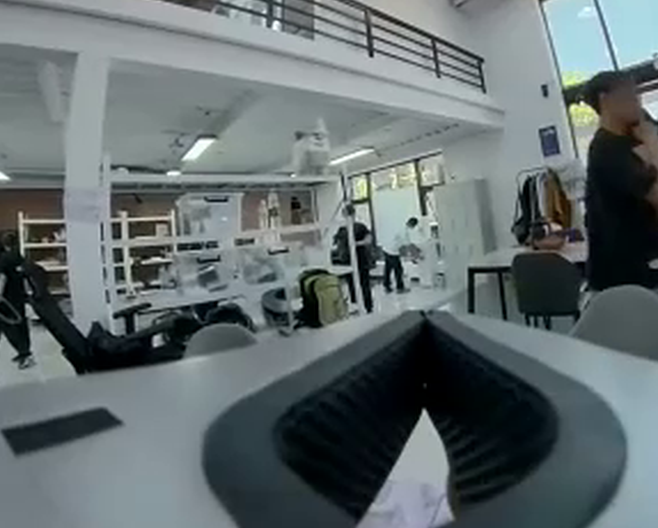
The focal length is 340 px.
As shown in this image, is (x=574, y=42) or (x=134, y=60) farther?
(x=574, y=42)

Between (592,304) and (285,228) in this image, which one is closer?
(592,304)

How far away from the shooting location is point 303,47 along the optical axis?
283.5 cm

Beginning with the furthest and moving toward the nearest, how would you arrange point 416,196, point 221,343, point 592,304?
point 416,196
point 221,343
point 592,304

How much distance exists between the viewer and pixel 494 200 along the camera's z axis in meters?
5.340

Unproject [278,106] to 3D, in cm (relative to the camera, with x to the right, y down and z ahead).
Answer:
(-59.8, -160.4, 345.1)

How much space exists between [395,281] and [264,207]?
380.1cm

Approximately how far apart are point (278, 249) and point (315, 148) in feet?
3.477

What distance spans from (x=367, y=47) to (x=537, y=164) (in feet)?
10.673

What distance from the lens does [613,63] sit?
3.263m

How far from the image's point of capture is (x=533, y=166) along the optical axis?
463.0 centimetres

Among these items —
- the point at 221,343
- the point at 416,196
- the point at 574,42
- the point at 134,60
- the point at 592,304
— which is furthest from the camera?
the point at 416,196

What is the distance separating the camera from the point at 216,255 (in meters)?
2.660

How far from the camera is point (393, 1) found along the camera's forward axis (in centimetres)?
391.8

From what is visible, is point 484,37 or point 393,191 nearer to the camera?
point 484,37

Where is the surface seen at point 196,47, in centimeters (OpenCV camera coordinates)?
(-114.1, -157.5, 236.3)

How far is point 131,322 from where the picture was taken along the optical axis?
2.073 metres

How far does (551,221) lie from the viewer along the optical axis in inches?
161.84

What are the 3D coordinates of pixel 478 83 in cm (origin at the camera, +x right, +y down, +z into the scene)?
(250.8, -303.7, 495.5)

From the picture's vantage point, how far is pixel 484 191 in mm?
5333

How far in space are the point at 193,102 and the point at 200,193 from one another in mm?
1144

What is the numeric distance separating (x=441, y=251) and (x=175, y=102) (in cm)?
466.6

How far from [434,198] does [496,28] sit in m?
3.380
